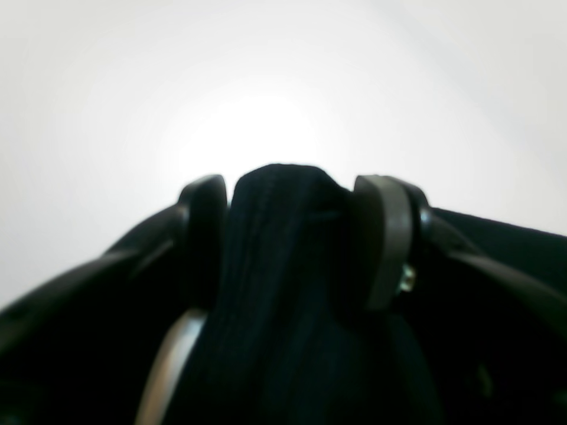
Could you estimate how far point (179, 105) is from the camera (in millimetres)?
136

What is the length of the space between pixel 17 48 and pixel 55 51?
0.015 metres

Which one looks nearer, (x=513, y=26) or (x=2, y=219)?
(x=2, y=219)

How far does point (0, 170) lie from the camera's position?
0.120 metres

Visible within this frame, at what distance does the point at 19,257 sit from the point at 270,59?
12.6cm

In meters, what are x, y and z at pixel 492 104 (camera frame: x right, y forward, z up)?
(0.103, 0.155, 0.053)

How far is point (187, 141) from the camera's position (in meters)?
0.132

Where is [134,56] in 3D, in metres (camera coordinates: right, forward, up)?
(-0.063, 0.139, 0.066)

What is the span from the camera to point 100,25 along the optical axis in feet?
0.463

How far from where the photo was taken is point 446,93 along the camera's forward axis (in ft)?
0.506

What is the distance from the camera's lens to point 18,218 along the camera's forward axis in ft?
0.380

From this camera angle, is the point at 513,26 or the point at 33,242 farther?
the point at 513,26

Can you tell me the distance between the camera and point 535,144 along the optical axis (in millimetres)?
152

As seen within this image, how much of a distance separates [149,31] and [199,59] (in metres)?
0.025

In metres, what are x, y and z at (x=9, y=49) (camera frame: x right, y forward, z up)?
(-0.112, 0.134, 0.067)

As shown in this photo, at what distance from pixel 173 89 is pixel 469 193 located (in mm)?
137

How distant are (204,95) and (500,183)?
139 mm

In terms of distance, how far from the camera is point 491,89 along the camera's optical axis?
15.8cm

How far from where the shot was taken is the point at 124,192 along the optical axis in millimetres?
123

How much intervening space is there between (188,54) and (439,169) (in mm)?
122
